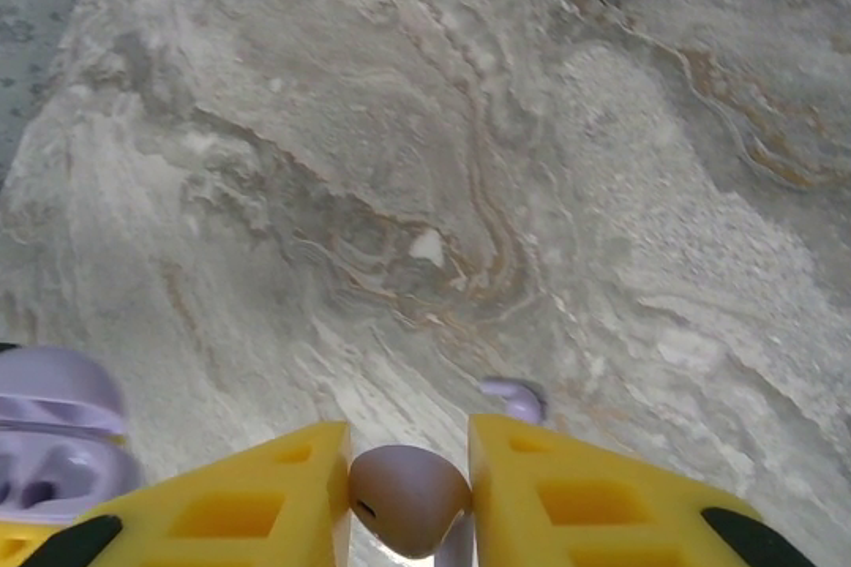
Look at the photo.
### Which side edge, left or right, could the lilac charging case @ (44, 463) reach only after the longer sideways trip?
Right.

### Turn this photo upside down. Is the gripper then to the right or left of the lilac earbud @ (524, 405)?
Right.

